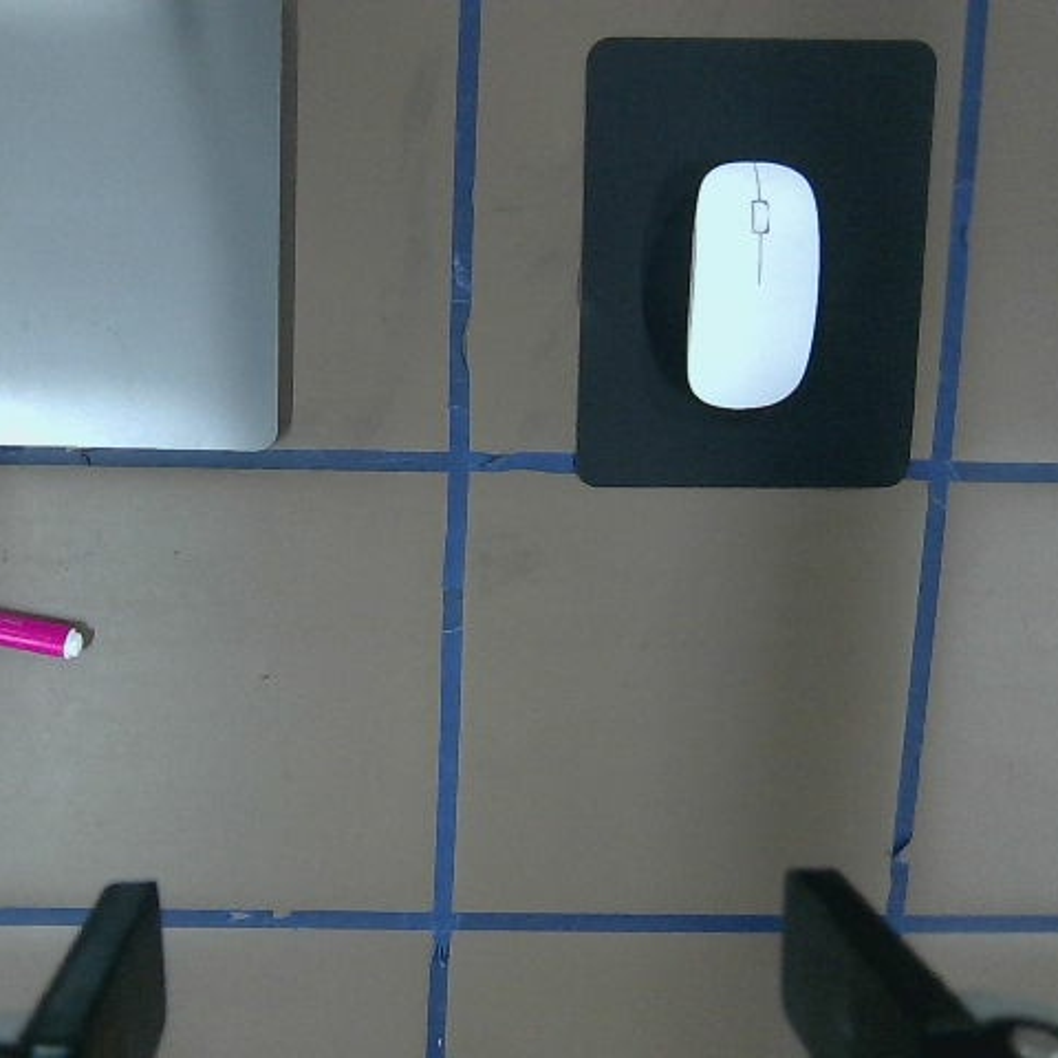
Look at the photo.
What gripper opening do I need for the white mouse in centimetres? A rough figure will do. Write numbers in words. Six centimetres.
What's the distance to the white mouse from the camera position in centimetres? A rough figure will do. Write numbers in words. Forty-seven centimetres.
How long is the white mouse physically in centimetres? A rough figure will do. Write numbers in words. Eleven centimetres.
